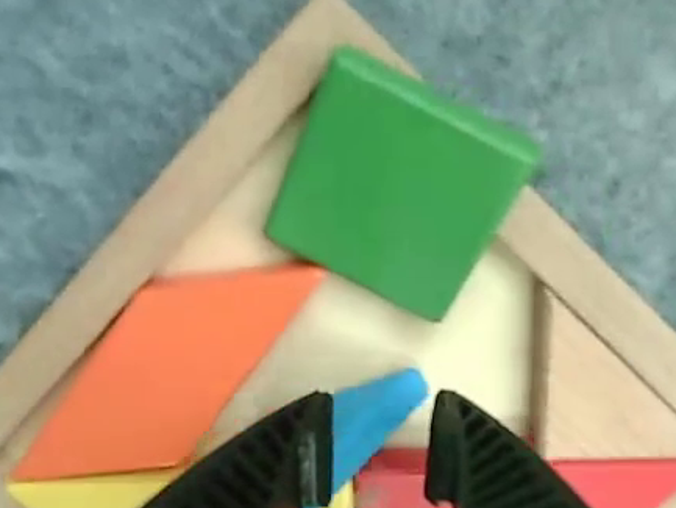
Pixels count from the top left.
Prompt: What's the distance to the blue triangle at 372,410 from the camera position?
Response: The depth is 0.126 meters.

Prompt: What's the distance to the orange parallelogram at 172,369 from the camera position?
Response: The depth is 0.132 meters.

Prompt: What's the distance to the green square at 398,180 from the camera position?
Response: The depth is 0.115 meters.

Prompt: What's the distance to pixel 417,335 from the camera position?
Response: The depth is 0.134 meters.

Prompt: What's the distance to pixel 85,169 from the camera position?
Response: The depth is 0.131 meters.

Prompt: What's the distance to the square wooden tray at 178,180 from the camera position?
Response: The depth is 0.124 meters.

